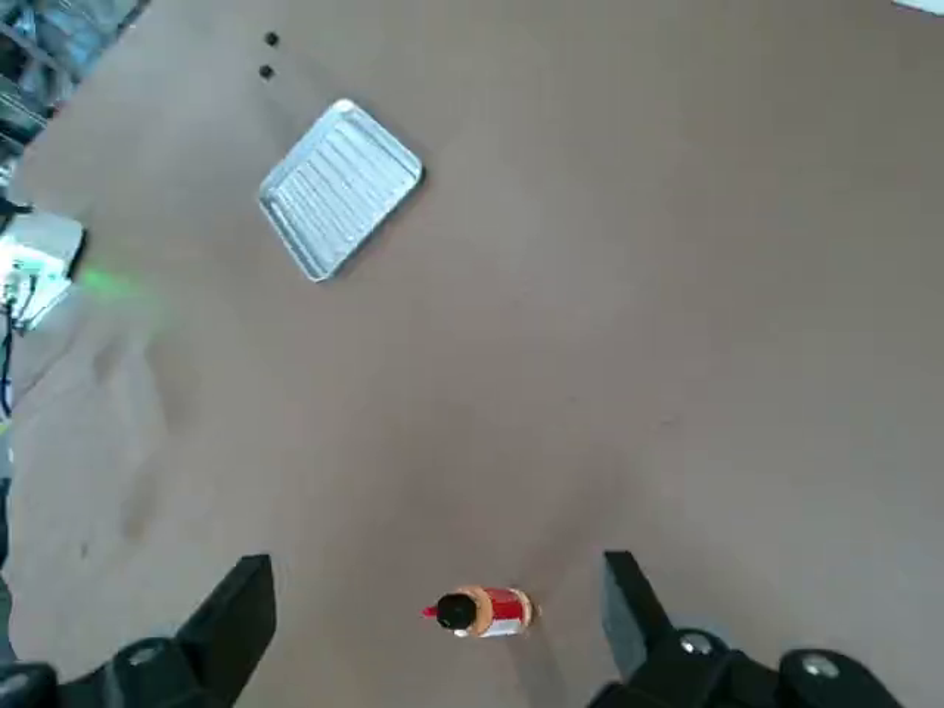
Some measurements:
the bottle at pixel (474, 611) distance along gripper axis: 20.7cm
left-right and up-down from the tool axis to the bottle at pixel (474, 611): right by 0.8cm, then down by 13.9cm
